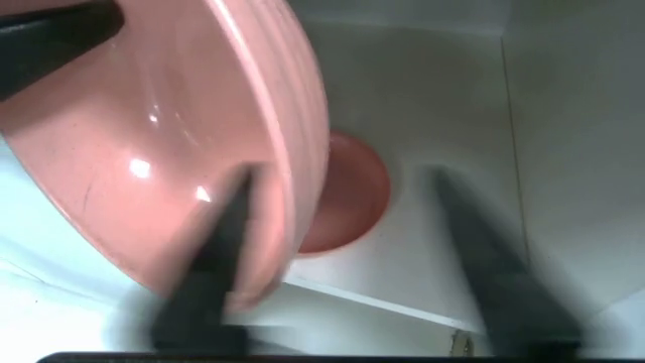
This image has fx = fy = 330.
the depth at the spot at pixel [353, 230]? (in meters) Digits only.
0.329
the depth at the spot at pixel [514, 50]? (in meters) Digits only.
0.446
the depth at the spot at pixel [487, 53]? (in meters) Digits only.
0.528
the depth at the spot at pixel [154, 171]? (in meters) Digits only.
0.161
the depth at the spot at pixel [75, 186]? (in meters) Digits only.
0.145
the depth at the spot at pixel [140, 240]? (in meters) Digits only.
0.156
